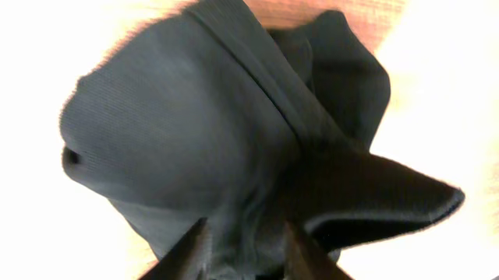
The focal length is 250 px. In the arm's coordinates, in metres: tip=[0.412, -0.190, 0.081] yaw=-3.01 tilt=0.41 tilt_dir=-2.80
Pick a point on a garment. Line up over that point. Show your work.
Garment: at (221, 121)
Spot straight below the gripper: (203, 155)
Gap right in the picture ~ 0.012 m
Gap up in the picture ~ 0.022 m
Picture right, in the arm's axes = (cos(yaw), sin(yaw)) = (cos(-3.01), sin(-3.01)) = (-0.991, -0.131)
Picture up, in the arm's axes = (-sin(yaw), cos(yaw)) = (0.131, -0.991)
Move = gap right * picture right + gap up * picture up = 0.012 * (-0.991, -0.131) + 0.022 * (0.131, -0.991) = (-0.009, -0.023) m
New position = tip + move = (0.412, -0.190) + (-0.009, -0.023) = (0.403, -0.213) m
Distance to move = sqrt((-0.009)**2 + (-0.023)**2) = 0.025 m
Lined up before moving (within 0.02 m)? 0.025 >= 0.02, so no
